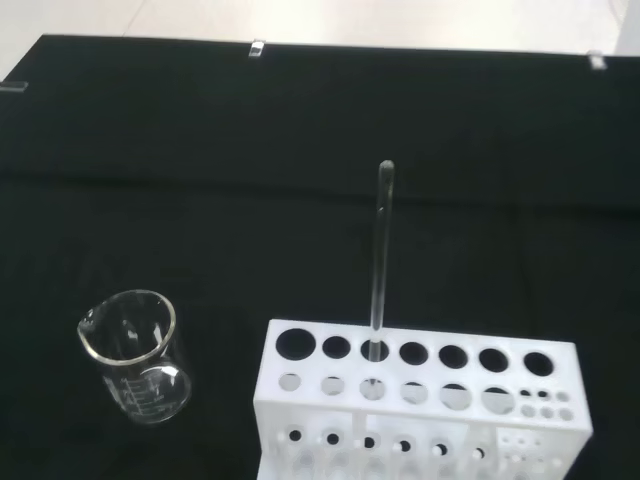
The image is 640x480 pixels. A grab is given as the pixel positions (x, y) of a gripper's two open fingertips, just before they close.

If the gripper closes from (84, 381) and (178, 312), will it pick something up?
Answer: Yes

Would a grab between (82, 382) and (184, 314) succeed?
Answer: Yes

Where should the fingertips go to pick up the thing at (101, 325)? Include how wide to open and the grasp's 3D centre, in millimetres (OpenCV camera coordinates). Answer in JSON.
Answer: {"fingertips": [[77, 371], [191, 323]], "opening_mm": 90, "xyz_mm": [-146, 83, 479]}

